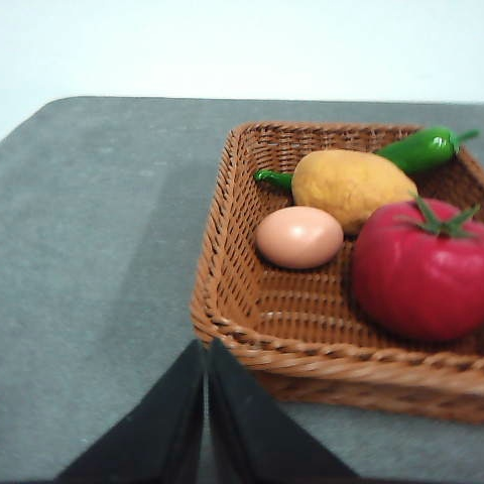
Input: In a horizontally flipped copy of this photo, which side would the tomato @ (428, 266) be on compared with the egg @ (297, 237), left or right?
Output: left
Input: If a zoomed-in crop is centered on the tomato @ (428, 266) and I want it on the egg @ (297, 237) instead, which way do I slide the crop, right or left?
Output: left
